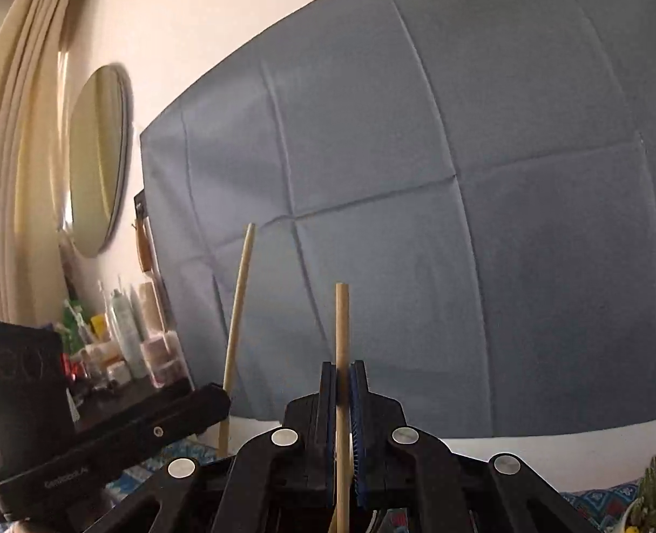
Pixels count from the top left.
- How far does the point at <67, 189> lie from the point of view of this shot (cm)?
- 94.7 centimeters
- How far off is the blue-grey cloth at <472, 173> from whoever took this picture (cm)?
- 29.9 centimeters
- Has the point at <56, 372> got more than 40 centimeters of space between it and the camera?
- nope
- How much distance separates the camera from the point at <379, 506> (cm)?
- 6.1 centimeters
